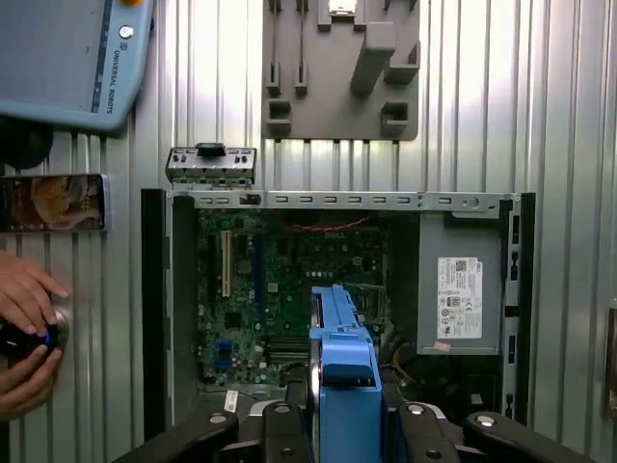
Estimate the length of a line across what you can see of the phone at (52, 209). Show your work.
Actual span ≈ 7.6 cm
Endpoints: (52, 175), (53, 231)
Span in the image = √((53 - 52)² + (231 - 175)²) = 56 px
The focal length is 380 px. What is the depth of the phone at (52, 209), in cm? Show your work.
Depth = focal length · actual span / span in the image = 380 · 7.6 / 56 = 51.6 cm
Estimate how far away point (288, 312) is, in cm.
50.8
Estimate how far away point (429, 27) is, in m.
0.511
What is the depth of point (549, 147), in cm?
51.4
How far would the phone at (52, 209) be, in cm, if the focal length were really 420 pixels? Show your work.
Depth = focal length · actual span / span in the image = 420 · 7.6 / 56 = 57.0 cm
